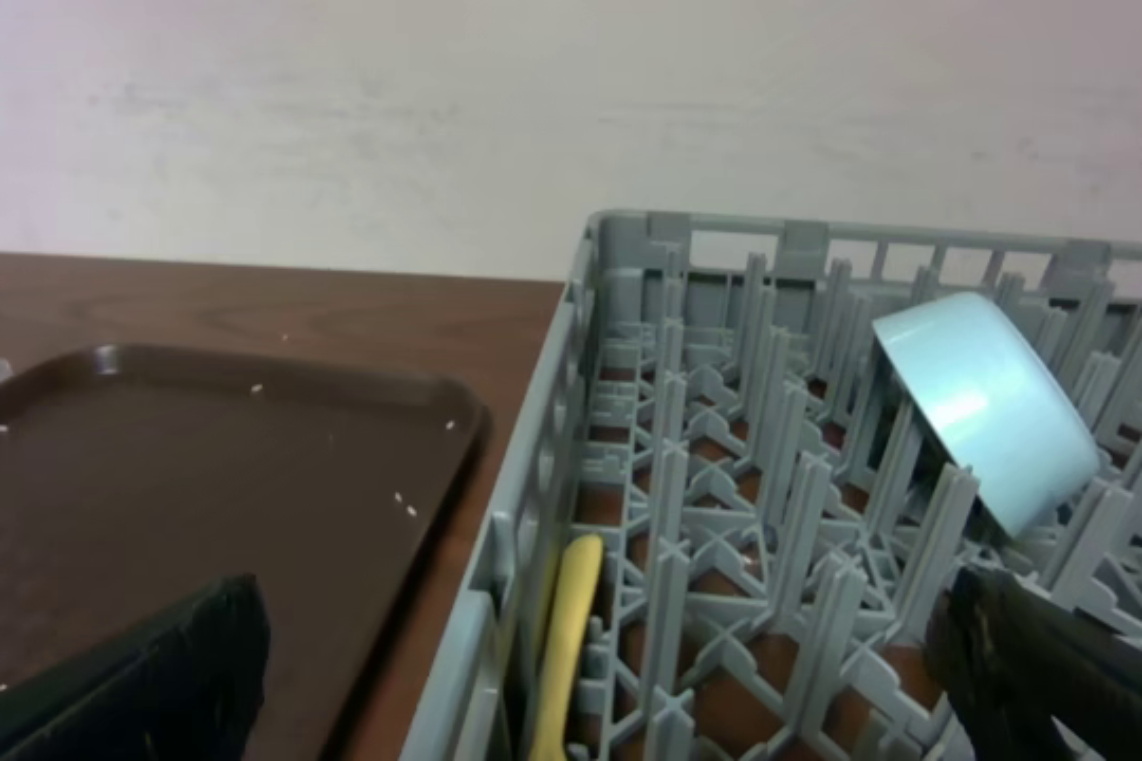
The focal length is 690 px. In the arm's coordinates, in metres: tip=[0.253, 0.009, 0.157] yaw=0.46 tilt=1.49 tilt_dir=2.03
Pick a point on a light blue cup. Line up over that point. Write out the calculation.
Light blue cup: pixel (980, 402)
Where the gripper would land: below the picture
Offset right in the picture ≈ 0.158 m
Offset up in the picture ≈ 0.175 m
Picture right, in the arm's axes = (cos(yaw), sin(yaw)) = (cos(0.46), sin(0.46)) = (0.896, 0.444)
Picture up, in the arm's axes = (-sin(yaw), cos(yaw)) = (-0.444, 0.896)
Move = offset right * picture right + offset up * picture up = 0.158 * (0.896, 0.444) + 0.175 * (-0.444, 0.896) = (0.064, 0.227) m
New position = tip + move = (0.253, 0.009) + (0.064, 0.227) = (0.317, 0.236) m
Length of the move = sqrt(0.064^2 + 0.227^2) = 0.236 m
Lined up before the move (within 0.02 m)? 0.236 >= 0.02, so no
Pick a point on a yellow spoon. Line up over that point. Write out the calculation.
Yellow spoon: pixel (565, 633)
Where the gripper would land: below the picture
Offset right in the picture ≈ -0.010 m
Offset up in the picture ≈ 0.115 m
Picture right, in the arm's axes = (cos(yaw), sin(yaw)) = (cos(0.46), sin(0.46)) = (0.896, 0.444)
Picture up, in the arm's axes = (-sin(yaw), cos(yaw)) = (-0.444, 0.896)
Move = offset right * picture right + offset up * picture up = -0.010 * (0.896, 0.444) + 0.115 * (-0.444, 0.896) = (-0.060, 0.099) m
New position = tip + move = (0.253, 0.009) + (-0.060, 0.099) = (0.193, 0.108) m
Length of the move = sqrt((-0.060)^2 + 0.099^2) = 0.116 m
Lined up before the move (within 0.02 m)? 0.116 >= 0.02, so no
